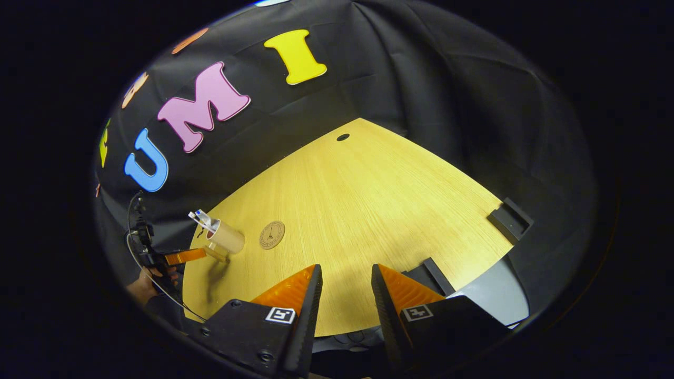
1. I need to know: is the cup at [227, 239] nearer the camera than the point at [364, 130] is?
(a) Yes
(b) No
a
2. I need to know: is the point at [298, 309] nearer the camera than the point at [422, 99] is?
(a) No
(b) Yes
b
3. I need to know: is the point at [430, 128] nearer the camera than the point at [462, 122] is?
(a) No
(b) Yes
a
